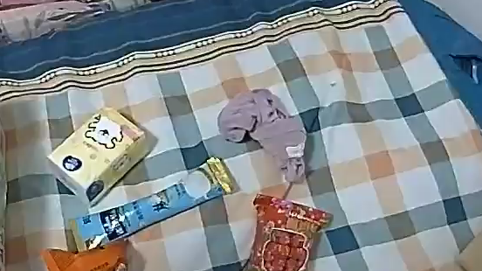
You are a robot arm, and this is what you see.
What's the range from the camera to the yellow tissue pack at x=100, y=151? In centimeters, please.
55.6 cm.
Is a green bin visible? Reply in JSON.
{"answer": "no"}
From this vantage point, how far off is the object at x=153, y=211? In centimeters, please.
54.5 cm.
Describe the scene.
Several items lie on a checkered fabric in white, blue and orange-brown tones. There is a yellow pack, a long blue packet, a crumpled pale purple cloth, a red packet and part of an orange one. A striped, dark blue border runs along the top of the fabric.
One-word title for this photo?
Checkered
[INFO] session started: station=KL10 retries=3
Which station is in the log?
The station is KL10.
